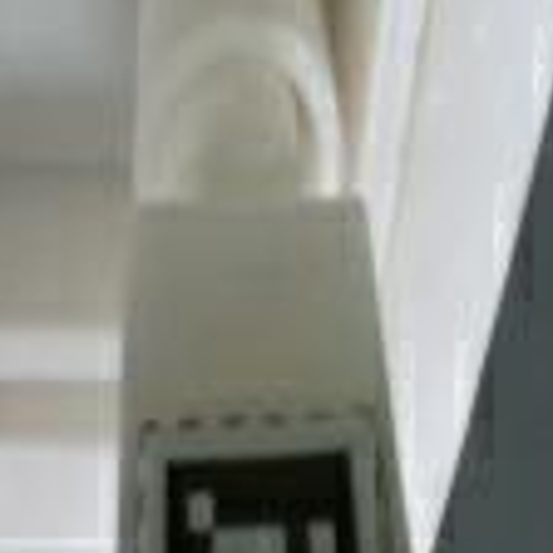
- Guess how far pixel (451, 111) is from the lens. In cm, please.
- I'd estimate 12.3 cm.
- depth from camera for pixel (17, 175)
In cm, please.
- Roughly 15.0 cm.
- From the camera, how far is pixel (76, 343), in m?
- That's 0.136 m.
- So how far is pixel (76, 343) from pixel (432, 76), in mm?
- 65 mm or so.
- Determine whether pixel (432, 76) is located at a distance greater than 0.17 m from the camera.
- no
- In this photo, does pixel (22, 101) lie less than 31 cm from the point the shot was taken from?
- yes
